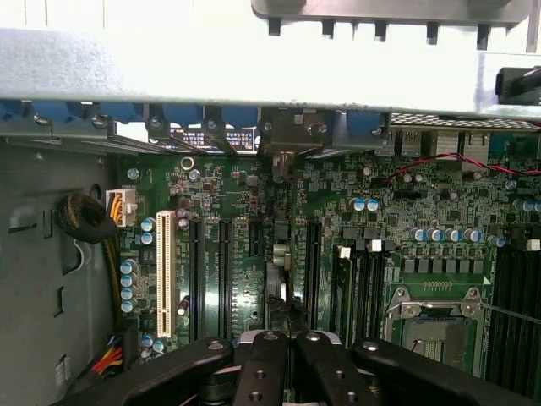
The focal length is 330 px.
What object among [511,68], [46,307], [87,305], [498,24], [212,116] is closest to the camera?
[511,68]

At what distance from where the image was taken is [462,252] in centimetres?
24.4

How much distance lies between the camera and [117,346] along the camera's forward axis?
213mm

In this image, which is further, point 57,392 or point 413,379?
point 57,392

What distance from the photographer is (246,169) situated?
0.232 meters

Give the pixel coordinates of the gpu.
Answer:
(281, 271)

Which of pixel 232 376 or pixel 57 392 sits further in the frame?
pixel 57 392

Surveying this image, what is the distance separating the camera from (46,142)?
0.137 metres

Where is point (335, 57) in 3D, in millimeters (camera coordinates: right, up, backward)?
(16, 36, -80)

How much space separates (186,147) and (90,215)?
65 millimetres

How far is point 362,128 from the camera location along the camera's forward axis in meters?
0.117

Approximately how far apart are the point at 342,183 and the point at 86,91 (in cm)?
18.4

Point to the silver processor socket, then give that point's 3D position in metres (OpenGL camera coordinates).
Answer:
(436, 326), at (0.125, -0.089, -0.246)

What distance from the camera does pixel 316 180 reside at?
0.235 metres

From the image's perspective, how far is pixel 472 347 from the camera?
0.251 metres

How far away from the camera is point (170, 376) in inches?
3.22

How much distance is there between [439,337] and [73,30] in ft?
0.919

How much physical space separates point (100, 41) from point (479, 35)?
28.0 cm

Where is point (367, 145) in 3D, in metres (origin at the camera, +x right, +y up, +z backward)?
(0.037, 0.023, -0.125)
